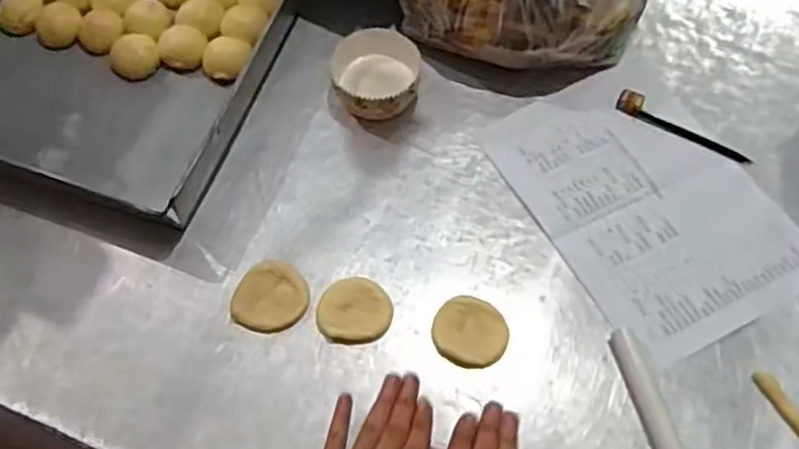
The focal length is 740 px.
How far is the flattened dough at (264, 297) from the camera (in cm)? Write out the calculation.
Edge pixels: (230, 297), (310, 297)
Real span ~ 7.5 cm
Span in the image = 310 - 230 = 80 px
Distance = focal length * real span / span in the image = 740 * 7.5 / 80 = 69.4 cm
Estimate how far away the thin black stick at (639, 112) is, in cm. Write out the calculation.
Edge pixels: (617, 96), (751, 163)
Real span ~ 15.2 cm
Span in the image = sqrt((751 - 617)**2 + (163 - 96)**2) = 150 px
Distance = focal length * real span / span in the image = 740 * 15.2 / 150 = 75.0 cm
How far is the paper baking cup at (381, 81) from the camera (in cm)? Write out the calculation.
Edge pixels: (375, 28), (375, 123)
Real span ~ 10.1 cm
Span in the image = 123 - 28 = 95 px
Distance = focal length * real span / span in the image = 740 * 10.1 / 95 = 78.7 cm
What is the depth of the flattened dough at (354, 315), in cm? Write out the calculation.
Edge pixels: (315, 311), (393, 311)
Real span ~ 7.3 cm
Span in the image = 393 - 315 = 78 px
Distance = focal length * real span / span in the image = 740 * 7.3 / 78 = 69.3 cm
